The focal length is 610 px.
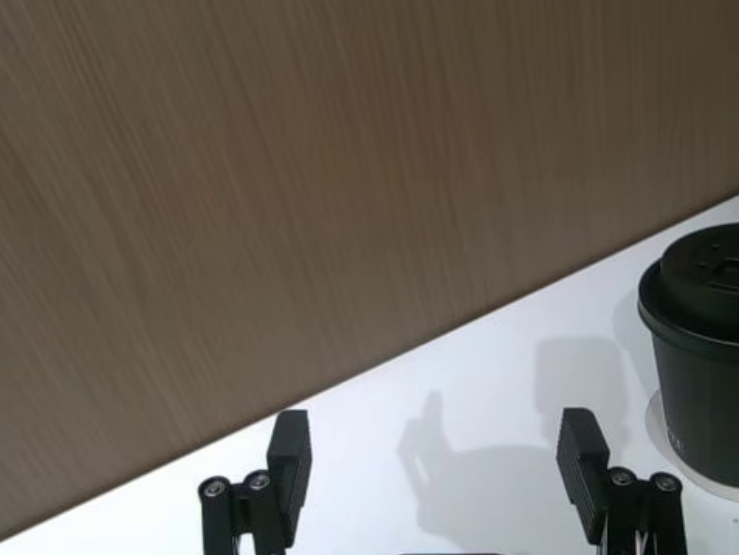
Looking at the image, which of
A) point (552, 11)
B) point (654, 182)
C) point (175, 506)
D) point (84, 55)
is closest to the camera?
point (84, 55)

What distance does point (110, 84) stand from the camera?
310 millimetres

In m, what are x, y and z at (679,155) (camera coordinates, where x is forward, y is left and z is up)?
(0.479, -0.251, 0.099)

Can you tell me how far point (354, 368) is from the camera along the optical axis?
42.4cm

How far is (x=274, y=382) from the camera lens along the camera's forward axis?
0.403 meters

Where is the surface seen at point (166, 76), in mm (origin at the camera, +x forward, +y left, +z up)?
(319, 102, 101)

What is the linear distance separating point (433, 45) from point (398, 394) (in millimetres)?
216

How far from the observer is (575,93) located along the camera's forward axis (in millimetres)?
419

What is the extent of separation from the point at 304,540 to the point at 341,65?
25.6cm

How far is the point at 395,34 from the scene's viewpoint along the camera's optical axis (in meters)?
0.357

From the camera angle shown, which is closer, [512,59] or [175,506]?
[175,506]

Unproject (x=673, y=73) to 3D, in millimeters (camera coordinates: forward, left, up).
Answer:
(447, -228, 153)

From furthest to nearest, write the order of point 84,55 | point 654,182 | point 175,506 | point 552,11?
point 654,182, point 552,11, point 175,506, point 84,55

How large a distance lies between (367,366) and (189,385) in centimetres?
12.0

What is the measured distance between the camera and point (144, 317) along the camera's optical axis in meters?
0.356

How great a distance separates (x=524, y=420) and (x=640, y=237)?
23.9 cm

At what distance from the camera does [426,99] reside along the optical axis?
1.241 ft

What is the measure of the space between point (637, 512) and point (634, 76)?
38.1 centimetres

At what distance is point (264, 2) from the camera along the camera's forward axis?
32.4 centimetres

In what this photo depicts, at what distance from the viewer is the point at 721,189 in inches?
20.30

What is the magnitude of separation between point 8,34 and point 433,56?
217 mm

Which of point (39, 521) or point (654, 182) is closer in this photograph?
point (39, 521)
